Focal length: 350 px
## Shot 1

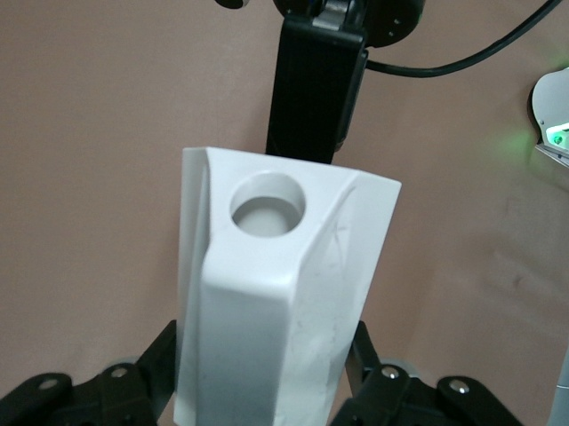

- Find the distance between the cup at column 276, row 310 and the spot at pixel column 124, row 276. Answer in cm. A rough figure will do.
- 46 cm.
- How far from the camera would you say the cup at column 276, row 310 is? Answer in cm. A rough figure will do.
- 9 cm.
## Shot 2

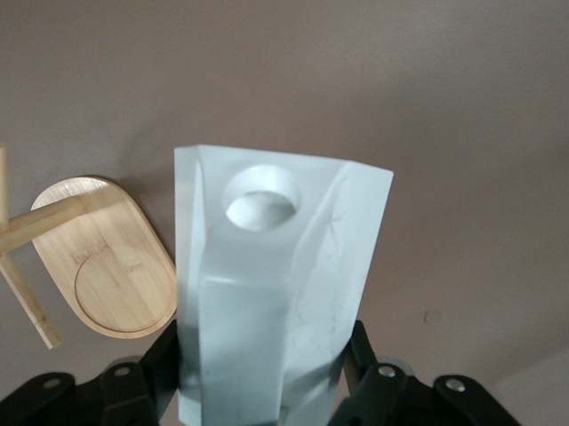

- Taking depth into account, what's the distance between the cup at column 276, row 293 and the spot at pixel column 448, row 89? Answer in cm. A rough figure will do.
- 44 cm.
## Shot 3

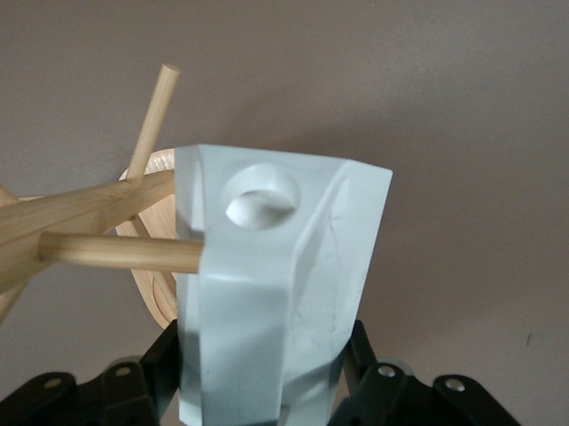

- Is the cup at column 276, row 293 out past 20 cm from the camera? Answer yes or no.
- No.
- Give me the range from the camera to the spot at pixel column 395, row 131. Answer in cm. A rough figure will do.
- 38 cm.
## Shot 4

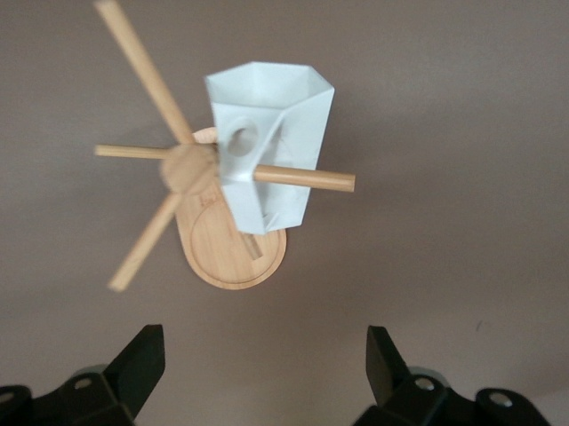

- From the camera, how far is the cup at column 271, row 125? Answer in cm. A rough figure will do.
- 20 cm.
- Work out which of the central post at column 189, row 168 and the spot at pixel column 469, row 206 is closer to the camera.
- The central post at column 189, row 168.
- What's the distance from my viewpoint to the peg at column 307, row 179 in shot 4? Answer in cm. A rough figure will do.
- 19 cm.
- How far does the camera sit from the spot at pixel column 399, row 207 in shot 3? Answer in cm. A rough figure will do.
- 40 cm.
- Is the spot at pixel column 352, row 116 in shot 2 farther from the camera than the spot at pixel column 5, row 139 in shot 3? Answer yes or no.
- Yes.
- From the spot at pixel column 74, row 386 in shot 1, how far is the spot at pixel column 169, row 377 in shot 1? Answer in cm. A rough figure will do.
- 4 cm.
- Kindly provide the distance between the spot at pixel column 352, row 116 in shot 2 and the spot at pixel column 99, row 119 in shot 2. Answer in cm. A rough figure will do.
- 30 cm.
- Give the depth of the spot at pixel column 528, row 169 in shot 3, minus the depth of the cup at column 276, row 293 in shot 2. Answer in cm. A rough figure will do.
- 32 cm.
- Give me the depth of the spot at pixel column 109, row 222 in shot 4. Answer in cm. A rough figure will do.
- 45 cm.
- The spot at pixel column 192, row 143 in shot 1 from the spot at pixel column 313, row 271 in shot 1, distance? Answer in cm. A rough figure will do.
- 46 cm.
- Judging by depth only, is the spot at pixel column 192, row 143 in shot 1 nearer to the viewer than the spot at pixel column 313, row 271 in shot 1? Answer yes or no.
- No.
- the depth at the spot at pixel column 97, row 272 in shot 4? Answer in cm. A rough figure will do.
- 46 cm.
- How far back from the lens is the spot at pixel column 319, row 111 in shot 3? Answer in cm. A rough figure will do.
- 37 cm.
